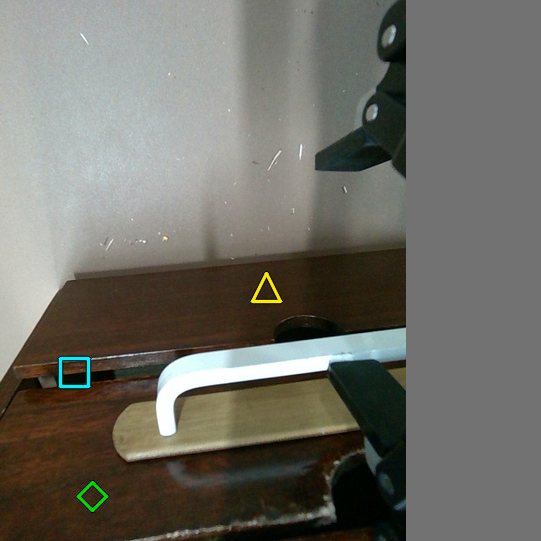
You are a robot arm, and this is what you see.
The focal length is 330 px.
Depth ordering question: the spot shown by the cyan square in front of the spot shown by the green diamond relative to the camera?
no
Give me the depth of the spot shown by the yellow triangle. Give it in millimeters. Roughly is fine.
234 mm
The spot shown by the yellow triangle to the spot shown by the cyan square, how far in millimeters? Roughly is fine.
134 mm
